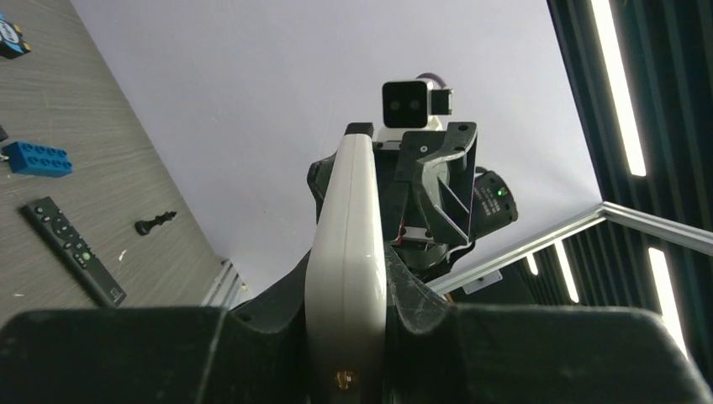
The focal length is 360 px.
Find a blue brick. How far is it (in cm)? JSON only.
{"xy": [36, 158], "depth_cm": 41.3}
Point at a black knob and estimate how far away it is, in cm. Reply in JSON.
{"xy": [155, 223], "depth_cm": 58.4}
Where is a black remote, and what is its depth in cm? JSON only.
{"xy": [73, 251], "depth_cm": 41.7}
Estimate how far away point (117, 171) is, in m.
0.59
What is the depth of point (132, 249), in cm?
54.3
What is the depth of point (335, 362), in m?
0.07
